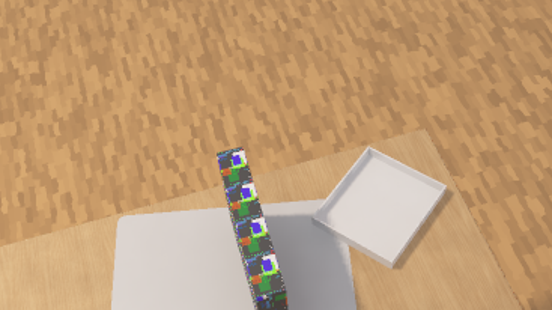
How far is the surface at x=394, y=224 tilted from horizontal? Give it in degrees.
about 0°
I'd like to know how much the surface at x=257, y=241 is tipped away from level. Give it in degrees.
about 0°
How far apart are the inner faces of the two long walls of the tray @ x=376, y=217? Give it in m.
about 0.13 m
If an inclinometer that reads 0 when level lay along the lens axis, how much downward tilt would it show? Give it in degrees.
about 53°
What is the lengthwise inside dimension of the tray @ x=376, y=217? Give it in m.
about 0.16 m
